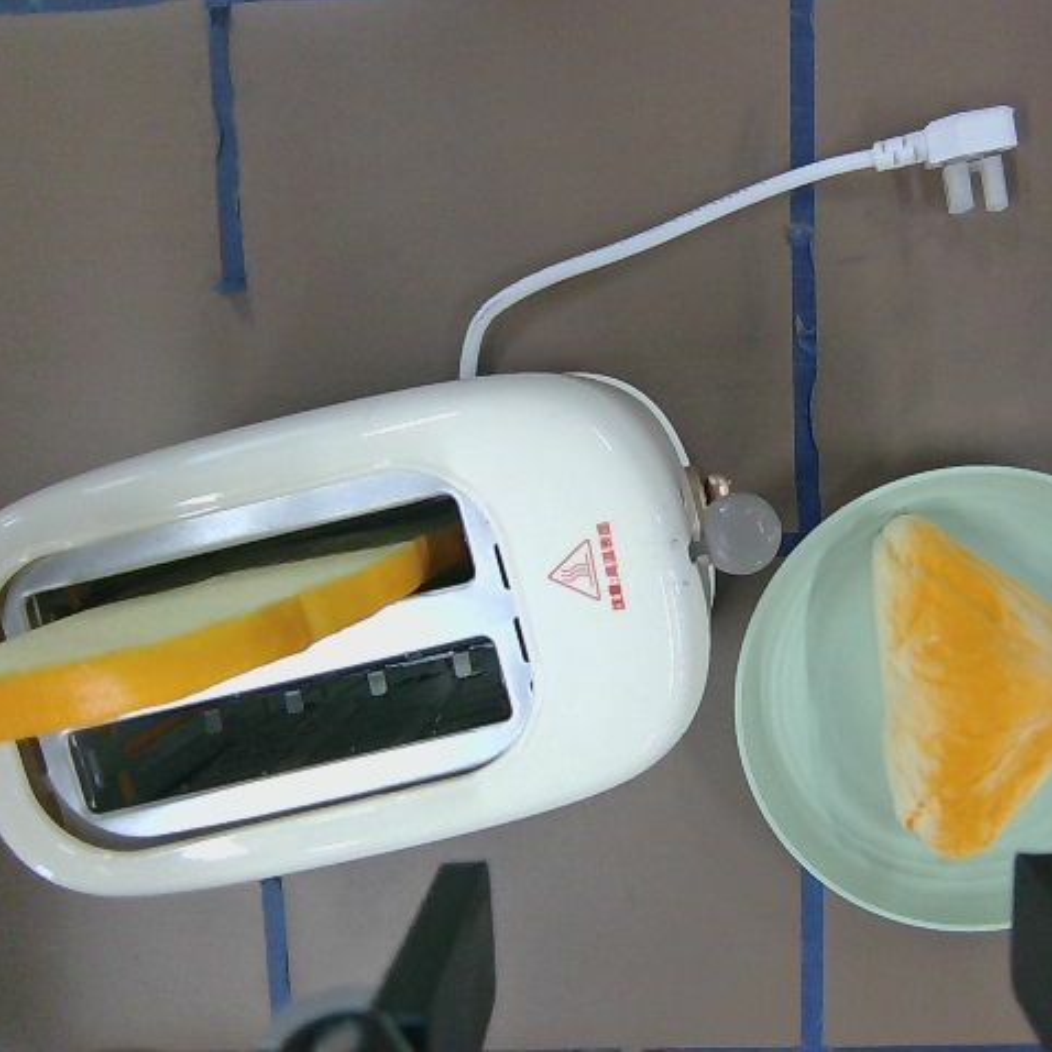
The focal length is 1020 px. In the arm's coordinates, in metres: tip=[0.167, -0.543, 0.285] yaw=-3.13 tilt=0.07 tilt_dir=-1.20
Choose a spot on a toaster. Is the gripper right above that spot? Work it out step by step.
Toaster: pixel (538, 676)
Where the gripper would land: (717, 624)
Gap right in the image ~ -0.053 m
Gap up in the image ~ 0.009 m (measured in the arm's xy plane; from this camera angle, the point appears below the landing spot)
Image right, in the arm's axes = (cos(yaw), sin(yaw)) = (cos(-3.13), sin(-3.13)) = (-1.000, -0.012)
Image up, in the arm's axes = (-sin(yaw), cos(yaw)) = (0.012, -1.000)
Move = gap right * image right + gap up * image up = -0.053 * (-1.000, -0.012) + 0.009 * (0.012, -1.000) = (0.053, -0.008) m
New position = tip + move = (0.167, -0.543) + (0.053, -0.008) = (0.220, -0.551) m
Length of the move = sqrt(0.053**2 + (-0.008)**2) = 0.054 m
Lined up (within 0.02 m)? 0.054 >= 0.02, so no
